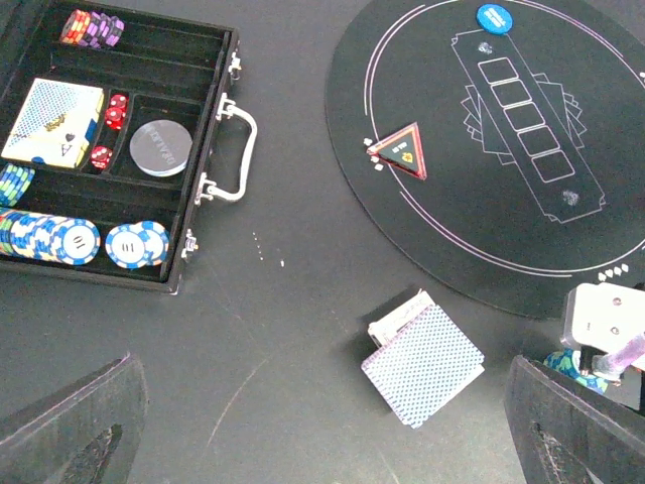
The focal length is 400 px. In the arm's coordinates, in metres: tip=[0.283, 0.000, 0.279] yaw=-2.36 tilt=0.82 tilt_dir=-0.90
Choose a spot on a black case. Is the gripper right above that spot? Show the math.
Black case: at (175, 66)
Where the gripper would land: (291, 392)
Offset right in the image ≈ -0.138 m
Offset up in the image ≈ 0.321 m
Image right, in the arm's axes = (cos(yaw), sin(yaw)) = (cos(-2.36), sin(-2.36)) = (-0.710, -0.704)
Image up, in the arm's axes = (-sin(yaw), cos(yaw)) = (0.704, -0.710)
Move = offset right * image right + offset up * image up = -0.138 * (-0.710, -0.704) + 0.321 * (0.704, -0.710) = (0.324, -0.131) m
New position = tip + move = (0.283, 0.000) + (0.324, -0.131) = (0.607, -0.131) m
Length of the move = sqrt(0.324^2 + (-0.131)^2) = 0.349 m
Lined up (within 0.02 m)? 0.349 >= 0.02, so no
